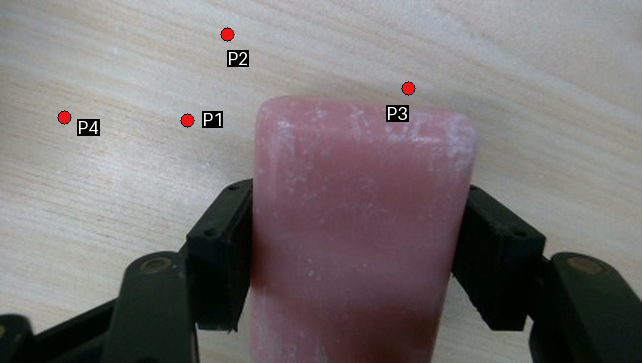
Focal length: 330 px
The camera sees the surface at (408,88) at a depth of 10.0 centimeters.
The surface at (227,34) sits 9.8 centimeters from the camera.
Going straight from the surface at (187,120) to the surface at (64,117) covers 4.1 centimeters.
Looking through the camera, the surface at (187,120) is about 10.5 centimeters away.
